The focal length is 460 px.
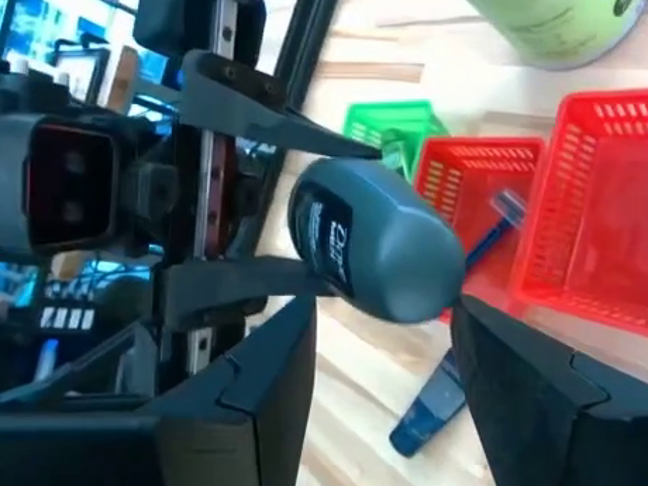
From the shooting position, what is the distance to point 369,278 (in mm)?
109

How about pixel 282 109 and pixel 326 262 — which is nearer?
pixel 326 262

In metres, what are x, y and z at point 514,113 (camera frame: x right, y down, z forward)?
(0.174, -0.118, 0.407)

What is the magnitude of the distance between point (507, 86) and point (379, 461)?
0.382m

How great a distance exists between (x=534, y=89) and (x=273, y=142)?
0.316 m

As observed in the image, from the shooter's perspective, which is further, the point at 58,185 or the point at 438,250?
the point at 58,185

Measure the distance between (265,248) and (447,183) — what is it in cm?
31.8

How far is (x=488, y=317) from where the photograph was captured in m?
0.096

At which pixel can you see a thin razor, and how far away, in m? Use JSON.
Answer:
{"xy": [500, 223], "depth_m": 0.391}

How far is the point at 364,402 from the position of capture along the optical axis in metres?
0.481

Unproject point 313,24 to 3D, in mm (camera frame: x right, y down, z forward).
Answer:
(-14, -310, 652)

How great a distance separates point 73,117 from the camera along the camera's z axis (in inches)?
7.11

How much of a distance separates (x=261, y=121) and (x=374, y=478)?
40.0 cm

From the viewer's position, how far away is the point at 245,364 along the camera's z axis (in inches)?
2.88

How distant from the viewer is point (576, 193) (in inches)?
13.45

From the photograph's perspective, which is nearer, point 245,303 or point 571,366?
point 571,366

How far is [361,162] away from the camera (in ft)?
0.453

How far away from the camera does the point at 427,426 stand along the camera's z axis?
0.396 meters
